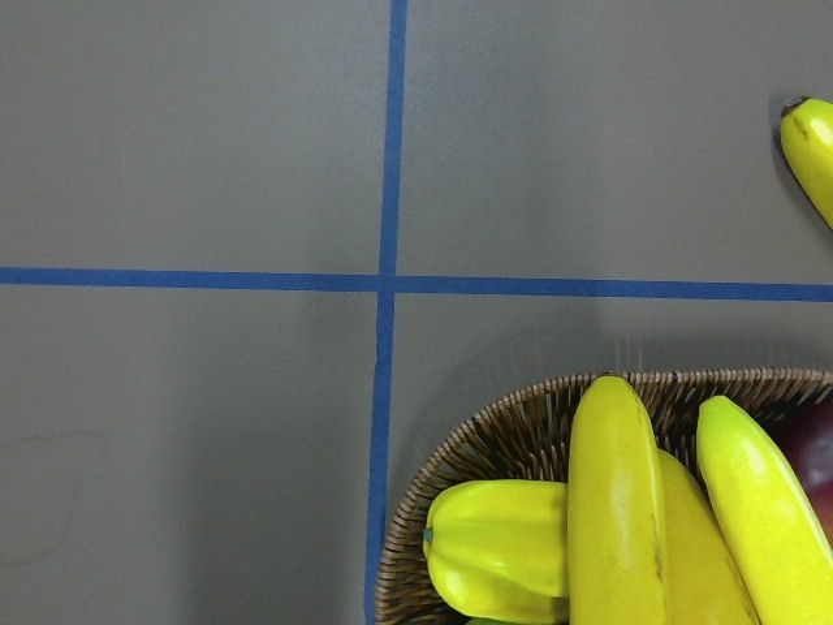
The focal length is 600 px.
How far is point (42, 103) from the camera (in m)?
0.358
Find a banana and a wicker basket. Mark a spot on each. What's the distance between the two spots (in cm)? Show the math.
Banana: at (768, 521), depth ≈ 23.6 cm
Wicker basket: at (516, 436), depth ≈ 31.3 cm
Difference across the image ≈ 8.8 cm
Depth difference = 31.3 - 23.6 = 7.7 cm
Distance = √(difference across the image² + depth difference²) = √(8.8² + 7.7²) = 11.7 cm
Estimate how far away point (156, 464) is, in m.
0.332
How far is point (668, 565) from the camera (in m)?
0.244
